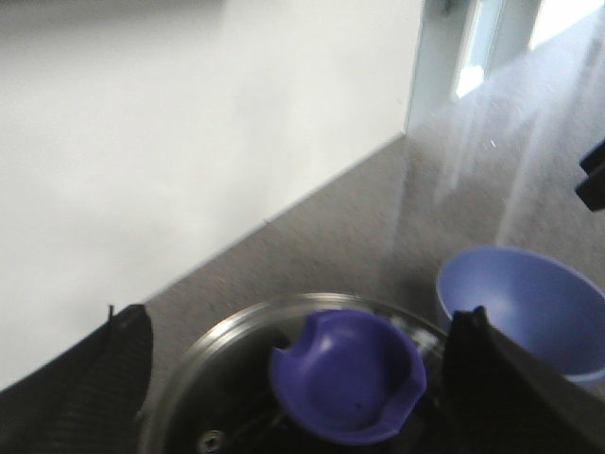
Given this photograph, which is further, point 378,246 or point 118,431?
point 378,246

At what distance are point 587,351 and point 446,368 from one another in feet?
1.26

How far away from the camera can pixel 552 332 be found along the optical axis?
0.44 metres

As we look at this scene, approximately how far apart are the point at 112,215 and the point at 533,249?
0.47 meters

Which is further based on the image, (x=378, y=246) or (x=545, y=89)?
(x=545, y=89)

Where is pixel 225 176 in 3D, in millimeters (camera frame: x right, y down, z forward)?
(-81, -33, 485)

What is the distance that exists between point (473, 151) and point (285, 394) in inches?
26.63

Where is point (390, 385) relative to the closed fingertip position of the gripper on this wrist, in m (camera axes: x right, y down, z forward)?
(0.035, 0.036, 0.067)

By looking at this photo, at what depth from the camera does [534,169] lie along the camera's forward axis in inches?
28.58

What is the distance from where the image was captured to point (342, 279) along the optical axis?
1.651 feet

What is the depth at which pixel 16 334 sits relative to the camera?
36.1 cm

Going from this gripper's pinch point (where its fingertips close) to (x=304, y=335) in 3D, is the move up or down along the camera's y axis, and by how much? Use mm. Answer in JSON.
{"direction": "down", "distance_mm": 21}

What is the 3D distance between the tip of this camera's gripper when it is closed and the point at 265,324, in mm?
160

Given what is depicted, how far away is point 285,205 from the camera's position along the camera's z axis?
0.60 m

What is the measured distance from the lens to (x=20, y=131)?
30.9cm

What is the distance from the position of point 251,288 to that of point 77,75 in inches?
10.13

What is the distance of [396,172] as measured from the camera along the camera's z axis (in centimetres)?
69.7

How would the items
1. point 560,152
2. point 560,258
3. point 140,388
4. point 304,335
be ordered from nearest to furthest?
point 140,388 → point 304,335 → point 560,258 → point 560,152

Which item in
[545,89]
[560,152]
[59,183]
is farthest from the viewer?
[545,89]

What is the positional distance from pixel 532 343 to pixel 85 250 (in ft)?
1.31

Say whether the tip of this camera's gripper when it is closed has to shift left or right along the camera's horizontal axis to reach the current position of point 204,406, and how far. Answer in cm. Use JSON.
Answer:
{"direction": "left", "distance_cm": 4.8}

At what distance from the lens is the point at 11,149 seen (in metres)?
0.31

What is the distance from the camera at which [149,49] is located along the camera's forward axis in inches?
14.28

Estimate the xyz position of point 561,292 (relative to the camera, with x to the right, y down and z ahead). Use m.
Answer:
(0.244, 0.079, 0.443)

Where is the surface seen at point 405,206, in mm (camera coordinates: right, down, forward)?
(137, -2, 625)

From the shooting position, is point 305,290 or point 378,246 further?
point 378,246

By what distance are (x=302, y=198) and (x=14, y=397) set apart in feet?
1.83
